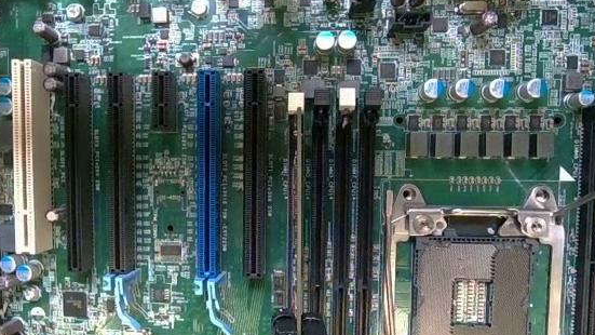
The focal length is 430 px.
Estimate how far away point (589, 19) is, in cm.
17.7
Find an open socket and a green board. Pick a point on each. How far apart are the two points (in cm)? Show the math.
Open socket: at (476, 292), depth: about 18.5 cm
Green board: at (175, 205), depth: about 19.6 cm
Difference across the image: about 13.9 cm
Depth difference = 19.6 - 18.5 = 1.1 cm
Total distance = sqrt(difference across the image^2 + depth difference^2) = sqrt(13.9^2 + 1.1^2) = 13.9 cm
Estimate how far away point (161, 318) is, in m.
0.20
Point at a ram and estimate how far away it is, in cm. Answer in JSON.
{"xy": [295, 216], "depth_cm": 18.9}
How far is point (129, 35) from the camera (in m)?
0.19
